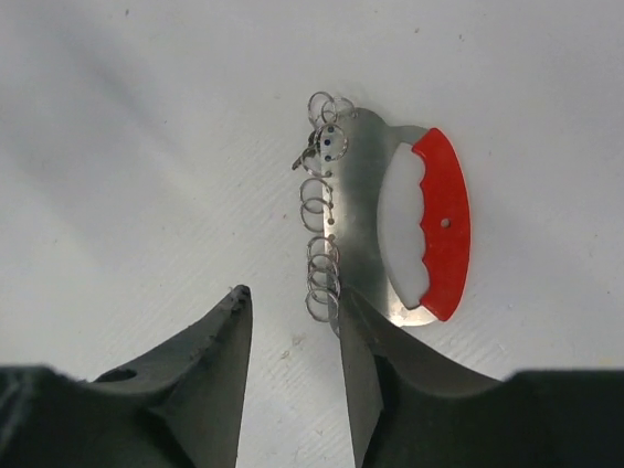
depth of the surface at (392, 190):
0.275 metres.
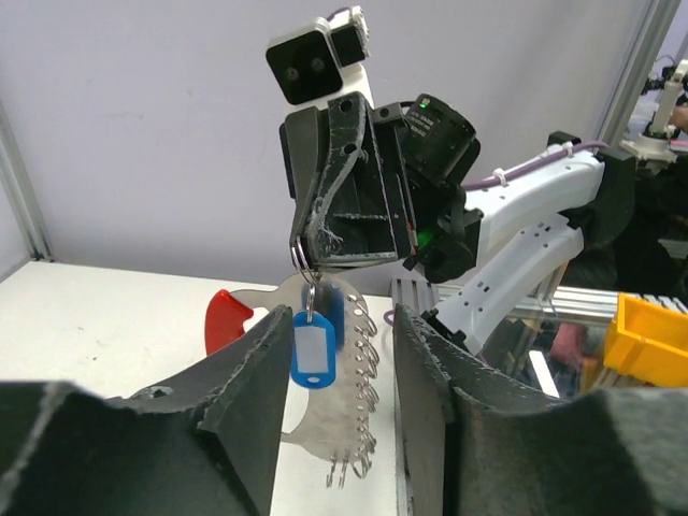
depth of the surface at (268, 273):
0.845 metres.
